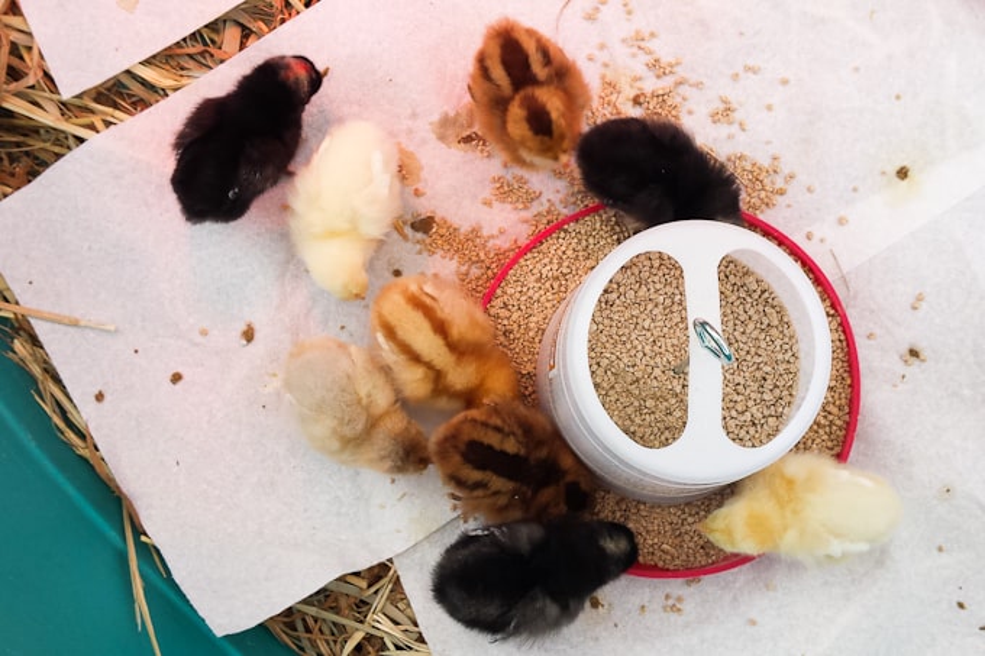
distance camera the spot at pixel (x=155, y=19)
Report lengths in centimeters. 63.6 cm
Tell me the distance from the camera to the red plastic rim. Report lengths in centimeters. 61.9 cm
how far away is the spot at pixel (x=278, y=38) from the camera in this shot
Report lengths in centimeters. 63.8 cm
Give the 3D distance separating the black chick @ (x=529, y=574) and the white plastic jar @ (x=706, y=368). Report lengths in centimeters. 11.4 cm
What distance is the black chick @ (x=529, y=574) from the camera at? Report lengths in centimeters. 55.6 cm
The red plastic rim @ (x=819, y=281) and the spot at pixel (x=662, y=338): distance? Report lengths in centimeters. 9.6 cm
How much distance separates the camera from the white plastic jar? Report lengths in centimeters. 55.9 cm
